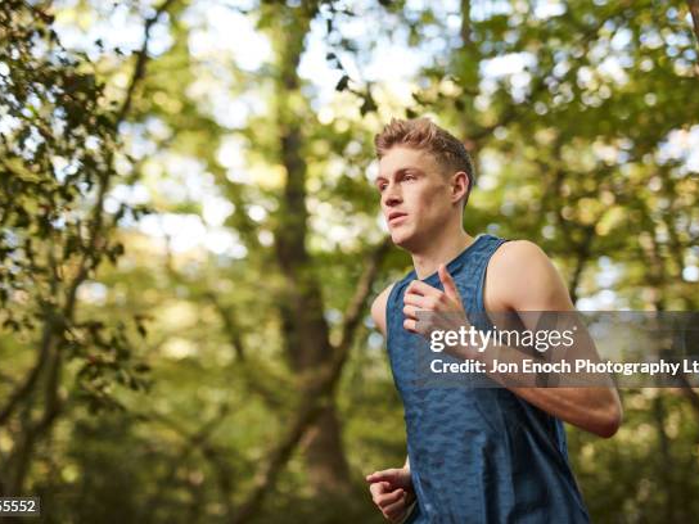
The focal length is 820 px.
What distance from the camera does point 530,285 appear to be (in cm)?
214

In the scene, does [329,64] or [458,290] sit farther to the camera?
[329,64]

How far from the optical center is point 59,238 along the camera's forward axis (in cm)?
369

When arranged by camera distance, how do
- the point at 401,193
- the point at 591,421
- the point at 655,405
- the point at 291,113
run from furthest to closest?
the point at 291,113
the point at 655,405
the point at 401,193
the point at 591,421

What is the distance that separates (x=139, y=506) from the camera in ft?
32.6

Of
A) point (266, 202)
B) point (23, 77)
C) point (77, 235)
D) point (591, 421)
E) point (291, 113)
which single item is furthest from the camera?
point (266, 202)

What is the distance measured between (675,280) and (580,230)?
0.87 metres

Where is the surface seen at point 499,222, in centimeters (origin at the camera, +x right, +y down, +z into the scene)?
(132, -35, 726)

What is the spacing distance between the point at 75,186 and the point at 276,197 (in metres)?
7.88

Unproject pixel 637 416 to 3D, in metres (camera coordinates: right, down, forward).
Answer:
(2.72, 1.46, 7.77)

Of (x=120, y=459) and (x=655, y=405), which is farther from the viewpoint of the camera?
(x=120, y=459)

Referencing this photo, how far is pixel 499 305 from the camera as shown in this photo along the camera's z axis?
2198mm

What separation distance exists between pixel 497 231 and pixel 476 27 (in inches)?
76.5

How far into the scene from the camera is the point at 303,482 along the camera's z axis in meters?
11.5

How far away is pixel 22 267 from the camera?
3.70 meters

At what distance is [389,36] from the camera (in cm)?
621

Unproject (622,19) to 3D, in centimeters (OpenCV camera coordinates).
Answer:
(168, -149, 507)

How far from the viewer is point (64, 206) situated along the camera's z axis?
3537mm

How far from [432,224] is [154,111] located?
6642 millimetres

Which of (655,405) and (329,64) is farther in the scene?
(655,405)

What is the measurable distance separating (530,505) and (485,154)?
796 cm

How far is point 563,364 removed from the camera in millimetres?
2078

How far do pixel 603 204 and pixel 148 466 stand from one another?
6.58 meters
